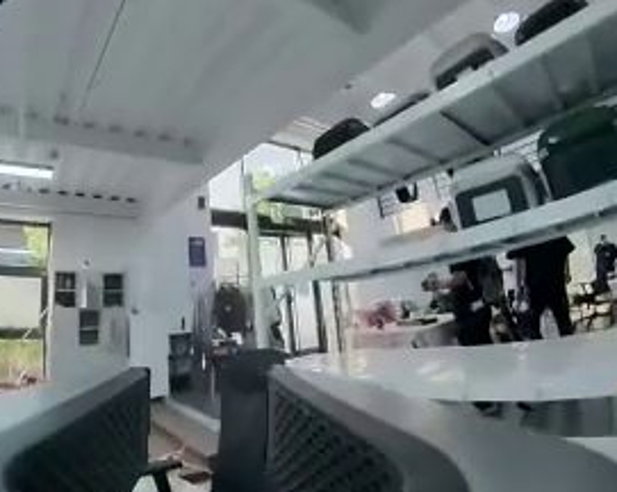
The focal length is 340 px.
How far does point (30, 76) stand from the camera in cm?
158.5

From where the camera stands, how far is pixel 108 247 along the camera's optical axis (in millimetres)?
3977

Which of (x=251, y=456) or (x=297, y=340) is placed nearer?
(x=251, y=456)

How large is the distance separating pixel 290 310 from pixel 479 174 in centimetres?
551.8

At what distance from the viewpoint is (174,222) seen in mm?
4758

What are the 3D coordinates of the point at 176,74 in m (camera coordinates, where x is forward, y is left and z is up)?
(2.017, 0.848, 1.170)

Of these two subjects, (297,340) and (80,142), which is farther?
(297,340)

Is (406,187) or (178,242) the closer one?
(406,187)

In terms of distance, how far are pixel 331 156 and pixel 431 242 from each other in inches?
20.05

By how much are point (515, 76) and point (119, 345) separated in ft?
13.977

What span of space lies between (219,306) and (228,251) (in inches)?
46.29

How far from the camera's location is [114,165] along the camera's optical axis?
3.157m

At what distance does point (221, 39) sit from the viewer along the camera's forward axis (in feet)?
5.988

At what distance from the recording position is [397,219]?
26.230 feet

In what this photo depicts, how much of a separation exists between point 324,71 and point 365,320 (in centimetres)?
470.8

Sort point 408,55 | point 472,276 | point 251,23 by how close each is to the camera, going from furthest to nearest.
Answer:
point 408,55 > point 472,276 > point 251,23

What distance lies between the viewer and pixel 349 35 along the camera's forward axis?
5.842 feet

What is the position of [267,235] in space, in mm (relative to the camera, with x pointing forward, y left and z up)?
(6440, 751, 187)

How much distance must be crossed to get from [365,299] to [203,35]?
629.1 centimetres

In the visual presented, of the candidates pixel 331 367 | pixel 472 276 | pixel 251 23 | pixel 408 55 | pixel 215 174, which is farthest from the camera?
pixel 408 55

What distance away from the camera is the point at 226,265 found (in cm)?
552.1

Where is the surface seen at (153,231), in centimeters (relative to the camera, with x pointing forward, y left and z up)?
(449.2, 215.7, 18.2)

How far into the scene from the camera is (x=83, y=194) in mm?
3749
